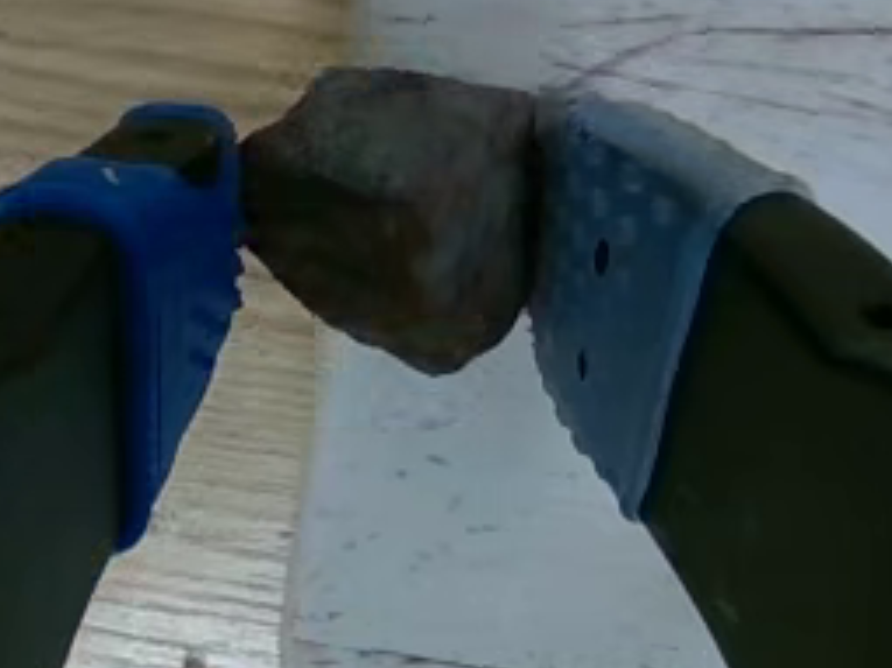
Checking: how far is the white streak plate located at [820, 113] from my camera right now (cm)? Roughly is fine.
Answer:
11 cm
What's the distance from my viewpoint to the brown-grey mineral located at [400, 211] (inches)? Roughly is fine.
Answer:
5 in
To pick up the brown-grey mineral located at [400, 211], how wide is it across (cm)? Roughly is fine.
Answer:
3 cm
